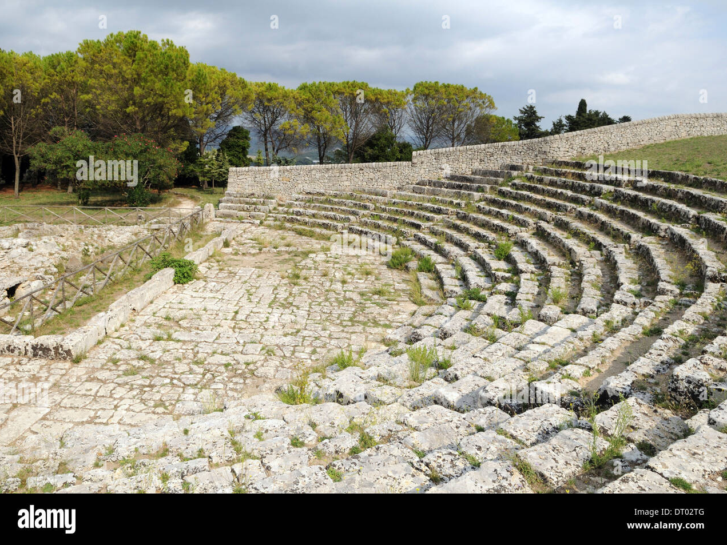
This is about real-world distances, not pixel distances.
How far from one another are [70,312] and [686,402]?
1090cm

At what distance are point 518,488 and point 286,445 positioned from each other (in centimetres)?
226

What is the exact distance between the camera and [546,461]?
3595 mm

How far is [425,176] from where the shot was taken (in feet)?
67.8

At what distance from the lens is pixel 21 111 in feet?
86.3

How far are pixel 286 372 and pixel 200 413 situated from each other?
165cm

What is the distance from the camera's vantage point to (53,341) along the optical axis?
23.8ft

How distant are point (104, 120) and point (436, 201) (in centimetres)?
2219

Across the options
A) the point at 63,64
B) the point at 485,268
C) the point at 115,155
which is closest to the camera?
the point at 485,268

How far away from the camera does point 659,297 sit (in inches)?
277

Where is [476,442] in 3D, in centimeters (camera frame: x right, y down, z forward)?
(105, 158, 407)

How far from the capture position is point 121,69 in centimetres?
2529

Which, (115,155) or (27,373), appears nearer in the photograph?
(27,373)

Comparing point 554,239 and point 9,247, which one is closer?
point 554,239

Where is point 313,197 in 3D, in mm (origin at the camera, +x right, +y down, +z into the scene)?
(-2459, -3728, 21611)

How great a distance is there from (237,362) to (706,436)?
21.0 feet

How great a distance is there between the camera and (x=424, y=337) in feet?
26.0

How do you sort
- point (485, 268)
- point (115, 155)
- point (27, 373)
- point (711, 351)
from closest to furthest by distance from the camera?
point (711, 351), point (27, 373), point (485, 268), point (115, 155)

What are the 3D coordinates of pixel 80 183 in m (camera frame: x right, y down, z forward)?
(-15.32, -4.83, 23.60)

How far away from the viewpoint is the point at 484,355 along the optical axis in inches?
249

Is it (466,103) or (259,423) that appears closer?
(259,423)

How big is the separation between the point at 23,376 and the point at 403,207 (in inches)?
548
